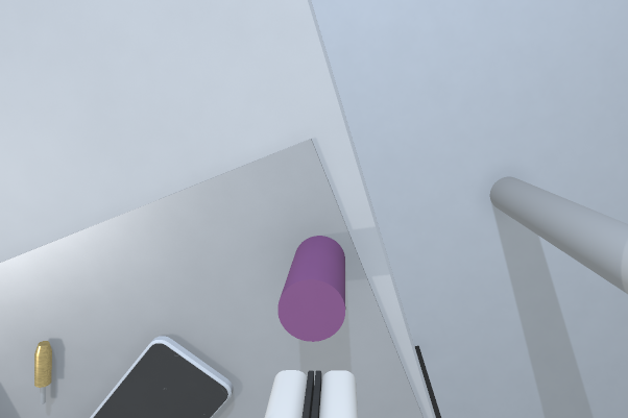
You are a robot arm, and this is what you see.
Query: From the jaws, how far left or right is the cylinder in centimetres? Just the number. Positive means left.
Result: 0.4
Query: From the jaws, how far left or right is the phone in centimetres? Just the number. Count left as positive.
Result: 13.0
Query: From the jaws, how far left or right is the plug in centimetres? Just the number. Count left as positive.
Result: 20.9
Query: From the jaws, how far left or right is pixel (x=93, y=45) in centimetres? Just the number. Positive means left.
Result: 14.9
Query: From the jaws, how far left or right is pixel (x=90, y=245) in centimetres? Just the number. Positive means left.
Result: 16.7
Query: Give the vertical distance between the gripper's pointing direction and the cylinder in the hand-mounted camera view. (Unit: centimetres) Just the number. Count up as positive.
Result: 0.9
